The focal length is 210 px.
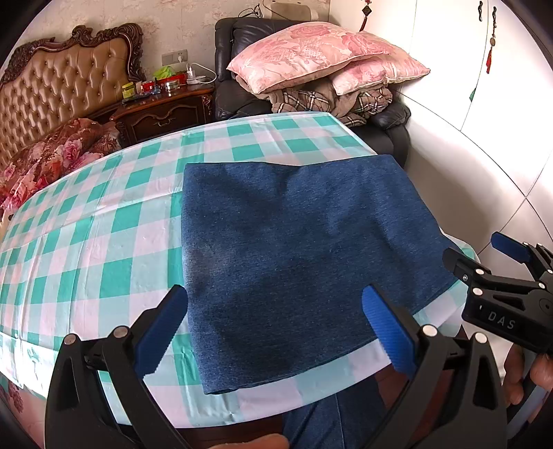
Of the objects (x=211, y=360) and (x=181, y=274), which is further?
(x=181, y=274)

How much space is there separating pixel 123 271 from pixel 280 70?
2.545 ft

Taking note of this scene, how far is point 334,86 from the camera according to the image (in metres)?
0.75

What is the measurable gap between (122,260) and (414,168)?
1.29 m

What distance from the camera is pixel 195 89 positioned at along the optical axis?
90.3 cm

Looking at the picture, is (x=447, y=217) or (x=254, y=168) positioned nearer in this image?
(x=254, y=168)

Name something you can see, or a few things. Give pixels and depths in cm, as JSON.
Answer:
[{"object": "folded blue pants", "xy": [297, 263], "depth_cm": 24.3}, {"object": "checked tablecloth", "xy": [104, 221], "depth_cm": 29.5}]

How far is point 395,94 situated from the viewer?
884 millimetres

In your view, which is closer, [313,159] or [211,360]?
[211,360]

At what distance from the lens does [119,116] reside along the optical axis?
0.75m

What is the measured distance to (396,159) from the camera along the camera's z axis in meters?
0.98

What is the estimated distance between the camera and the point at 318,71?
0.64 metres

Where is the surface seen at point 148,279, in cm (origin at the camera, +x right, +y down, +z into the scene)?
(-16.6, 6.8, 23.8)

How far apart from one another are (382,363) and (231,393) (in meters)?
0.16

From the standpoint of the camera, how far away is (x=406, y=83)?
0.78 metres

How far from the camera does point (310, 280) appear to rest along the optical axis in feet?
0.75

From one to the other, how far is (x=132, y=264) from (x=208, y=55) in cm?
147.2

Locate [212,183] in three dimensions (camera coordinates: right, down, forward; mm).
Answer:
(-95, -65, 307)
